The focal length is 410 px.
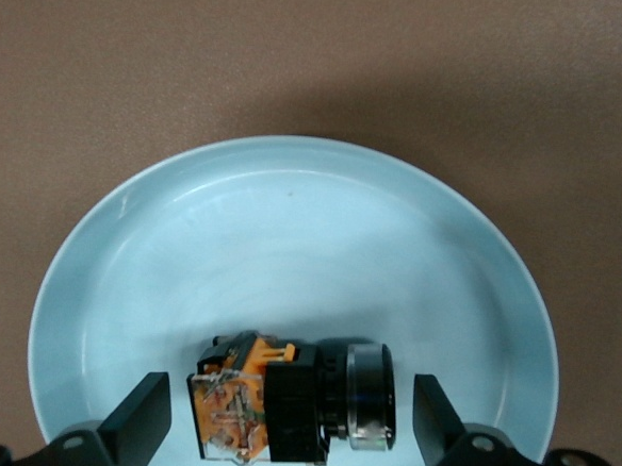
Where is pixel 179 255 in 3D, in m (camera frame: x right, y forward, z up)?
(-0.048, 0.151, -0.008)

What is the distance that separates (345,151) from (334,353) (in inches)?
3.00

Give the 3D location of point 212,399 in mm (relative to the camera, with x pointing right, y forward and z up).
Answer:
(-32, 134, -54)

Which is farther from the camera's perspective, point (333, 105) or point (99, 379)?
point (99, 379)

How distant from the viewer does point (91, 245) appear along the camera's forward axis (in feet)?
0.459

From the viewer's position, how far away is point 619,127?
0.134m

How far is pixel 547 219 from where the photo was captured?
0.143 meters

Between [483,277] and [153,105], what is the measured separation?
0.418 feet

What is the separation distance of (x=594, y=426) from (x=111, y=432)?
0.177m

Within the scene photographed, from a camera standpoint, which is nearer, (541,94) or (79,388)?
(541,94)

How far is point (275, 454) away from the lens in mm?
133

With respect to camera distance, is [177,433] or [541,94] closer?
[541,94]

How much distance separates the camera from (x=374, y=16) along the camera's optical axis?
132mm

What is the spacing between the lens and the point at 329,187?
13.9 centimetres

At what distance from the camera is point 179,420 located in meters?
0.168

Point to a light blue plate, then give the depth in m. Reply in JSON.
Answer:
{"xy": [294, 226], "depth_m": 0.145}

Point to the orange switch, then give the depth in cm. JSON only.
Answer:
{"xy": [281, 408], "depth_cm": 13.0}

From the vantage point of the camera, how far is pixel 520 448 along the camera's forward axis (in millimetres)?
146

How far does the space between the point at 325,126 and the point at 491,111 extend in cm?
5.5
